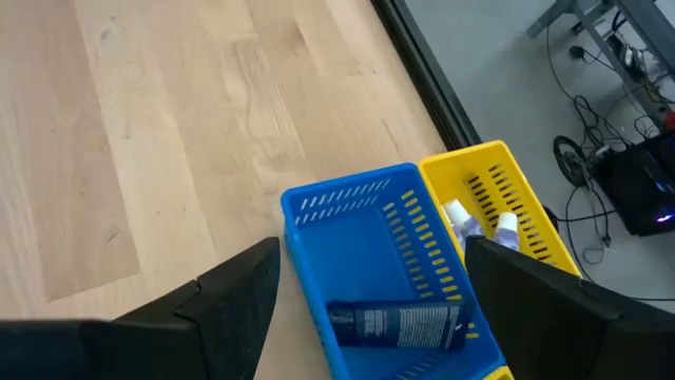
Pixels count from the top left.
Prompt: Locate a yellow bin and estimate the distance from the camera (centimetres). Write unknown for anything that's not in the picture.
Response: (527, 201), 30 centimeters

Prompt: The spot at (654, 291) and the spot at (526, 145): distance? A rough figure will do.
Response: 97 centimeters.

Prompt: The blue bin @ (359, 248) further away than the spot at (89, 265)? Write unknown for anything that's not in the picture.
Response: Yes.

